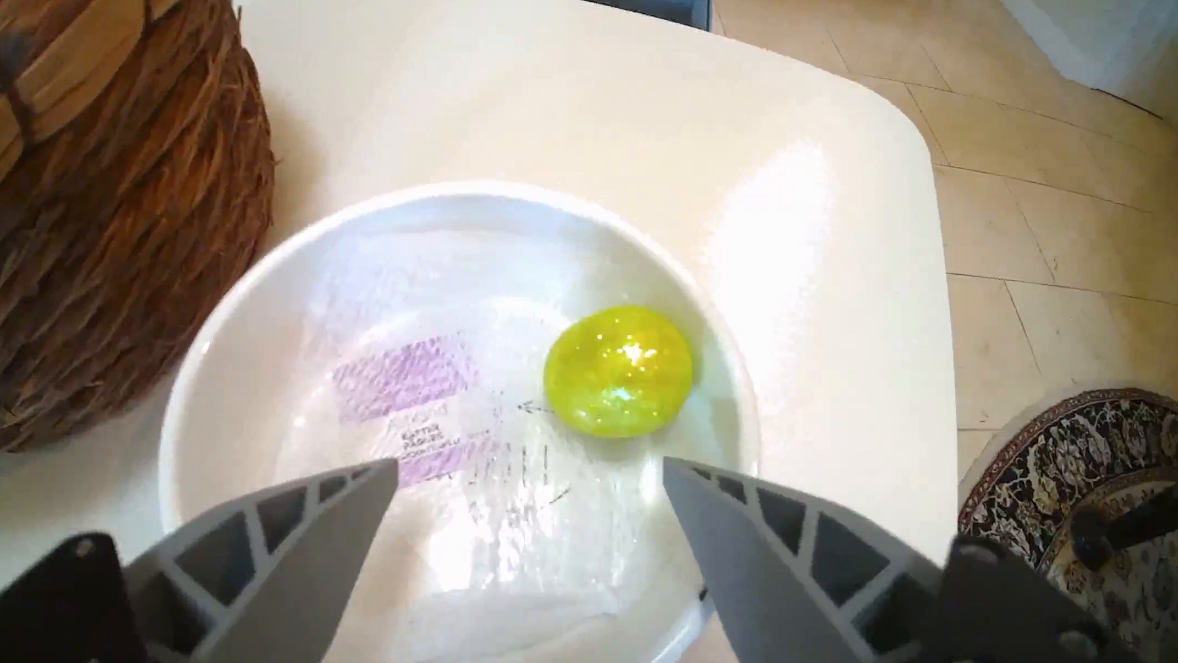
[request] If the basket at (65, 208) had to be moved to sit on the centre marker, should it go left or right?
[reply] right
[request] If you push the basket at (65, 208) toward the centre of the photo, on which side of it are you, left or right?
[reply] left
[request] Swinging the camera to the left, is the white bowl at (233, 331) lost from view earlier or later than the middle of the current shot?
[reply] later
